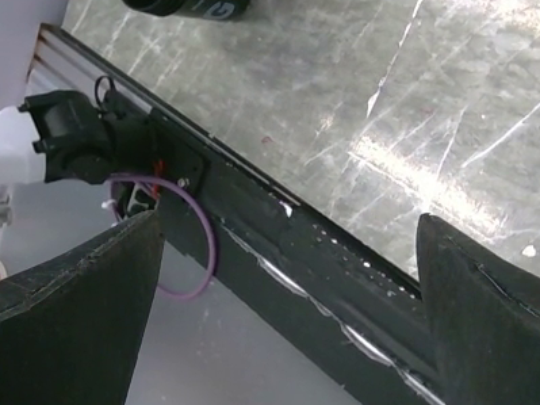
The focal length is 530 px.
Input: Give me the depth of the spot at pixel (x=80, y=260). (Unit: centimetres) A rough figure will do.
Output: about 11 centimetres
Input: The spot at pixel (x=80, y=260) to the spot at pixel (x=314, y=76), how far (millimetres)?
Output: about 421 millimetres
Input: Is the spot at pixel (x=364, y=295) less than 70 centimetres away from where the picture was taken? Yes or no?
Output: yes
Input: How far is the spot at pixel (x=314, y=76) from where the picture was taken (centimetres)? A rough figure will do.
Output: about 50 centimetres
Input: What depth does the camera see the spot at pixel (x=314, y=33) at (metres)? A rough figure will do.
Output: about 0.50 metres
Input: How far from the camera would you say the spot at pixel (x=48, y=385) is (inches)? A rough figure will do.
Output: about 4 inches
